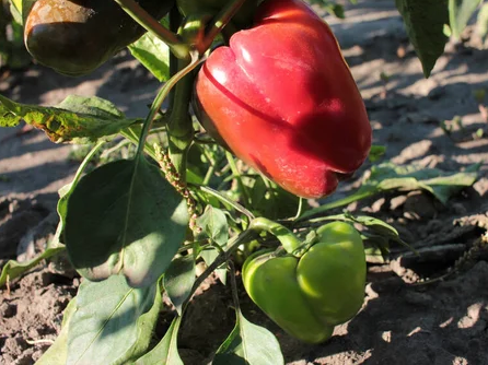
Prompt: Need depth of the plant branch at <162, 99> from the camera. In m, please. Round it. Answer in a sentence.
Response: That's 0.54 metres.

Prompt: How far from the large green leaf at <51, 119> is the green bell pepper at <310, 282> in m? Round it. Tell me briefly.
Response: Best guess: 0.17 metres.

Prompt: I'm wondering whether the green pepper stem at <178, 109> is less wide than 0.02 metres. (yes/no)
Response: Yes

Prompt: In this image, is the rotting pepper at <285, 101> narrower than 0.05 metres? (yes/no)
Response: No

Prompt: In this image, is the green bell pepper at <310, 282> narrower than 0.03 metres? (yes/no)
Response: No

